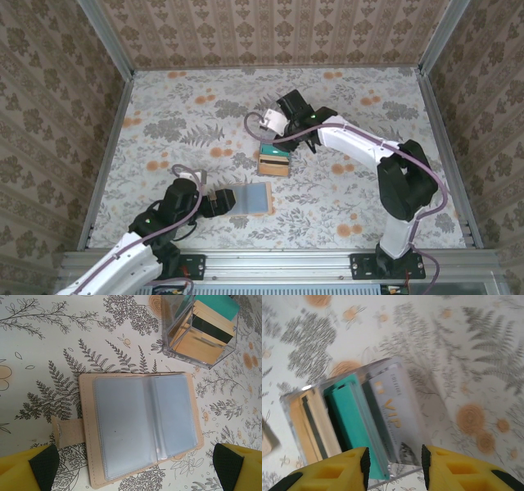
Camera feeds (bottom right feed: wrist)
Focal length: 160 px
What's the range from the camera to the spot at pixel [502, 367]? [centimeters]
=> 23.9 cm
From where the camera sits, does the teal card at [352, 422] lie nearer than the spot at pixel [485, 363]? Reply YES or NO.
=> YES
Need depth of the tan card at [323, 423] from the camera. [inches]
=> 5.3 in
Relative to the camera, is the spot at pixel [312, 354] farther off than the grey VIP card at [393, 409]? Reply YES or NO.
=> YES
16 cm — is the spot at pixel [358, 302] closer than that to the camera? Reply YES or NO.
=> NO
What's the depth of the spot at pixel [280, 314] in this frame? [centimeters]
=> 18.0 cm
